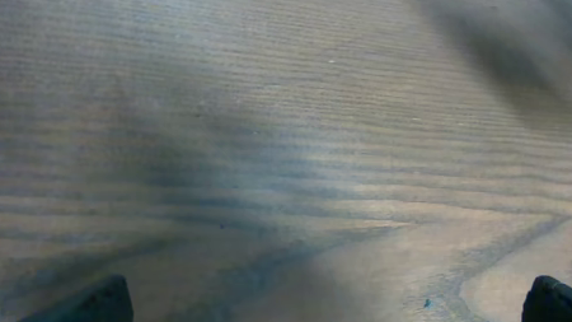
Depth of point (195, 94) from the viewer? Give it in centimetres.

20.3 centimetres

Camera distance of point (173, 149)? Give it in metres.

0.189 metres

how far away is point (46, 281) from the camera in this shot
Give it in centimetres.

15.7 centimetres

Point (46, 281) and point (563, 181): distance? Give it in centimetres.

27.6 centimetres

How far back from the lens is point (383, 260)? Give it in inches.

7.6 inches

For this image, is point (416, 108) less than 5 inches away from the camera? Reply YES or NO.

NO

